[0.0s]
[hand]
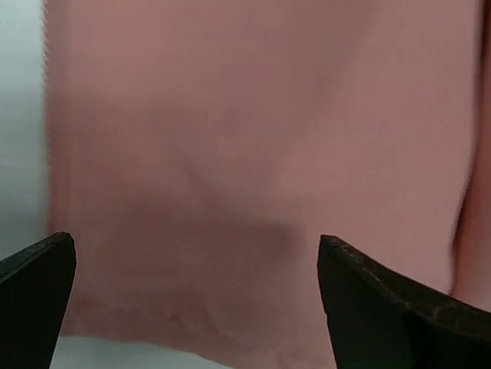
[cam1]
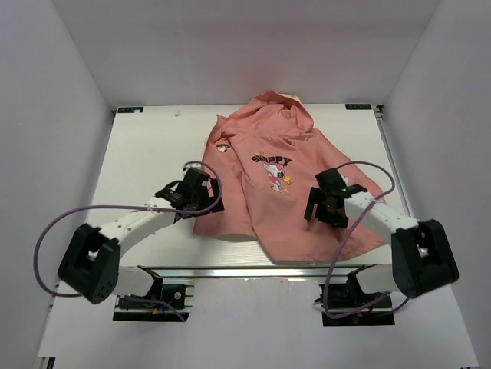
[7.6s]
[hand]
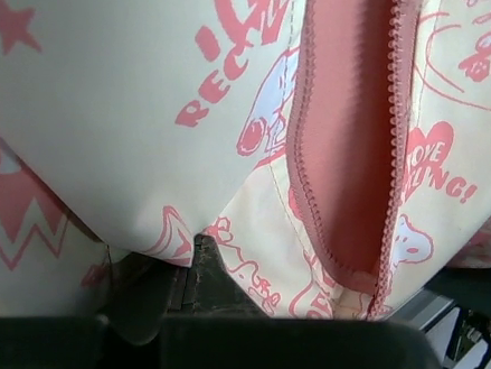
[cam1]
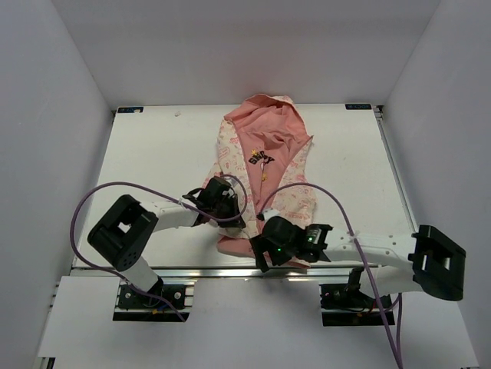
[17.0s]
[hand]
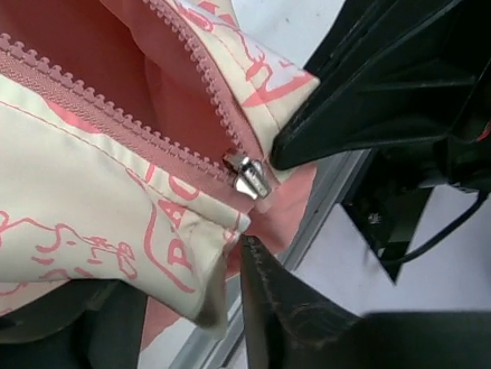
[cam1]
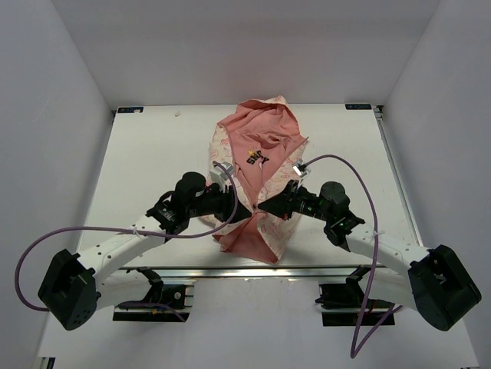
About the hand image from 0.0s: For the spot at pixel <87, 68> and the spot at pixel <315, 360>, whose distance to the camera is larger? Checking the spot at pixel <87, 68> against the spot at pixel <315, 360>, the farther from the camera turns out to be the spot at pixel <315, 360>.
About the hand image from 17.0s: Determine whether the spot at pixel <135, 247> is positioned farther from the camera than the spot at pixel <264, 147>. No
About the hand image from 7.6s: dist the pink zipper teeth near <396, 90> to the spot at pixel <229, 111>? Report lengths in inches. The pink zipper teeth near <396, 90> and the spot at pixel <229, 111> sit about 3.6 inches from each other.
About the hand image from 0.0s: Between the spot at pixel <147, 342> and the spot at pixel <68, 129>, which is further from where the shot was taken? Of the spot at pixel <68, 129> and the spot at pixel <147, 342>, the more distant from the viewpoint is the spot at pixel <147, 342>.
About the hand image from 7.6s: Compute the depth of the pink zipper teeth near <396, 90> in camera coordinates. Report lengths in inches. Measured from the camera, the pink zipper teeth near <396, 90> is 7.4 inches away.
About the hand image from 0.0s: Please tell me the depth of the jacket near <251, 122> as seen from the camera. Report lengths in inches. The jacket near <251, 122> lies at roughly 7.3 inches from the camera.
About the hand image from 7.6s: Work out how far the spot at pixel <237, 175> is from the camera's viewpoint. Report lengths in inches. Relative to the camera, the spot at pixel <237, 175> sits at a depth of 5.9 inches.
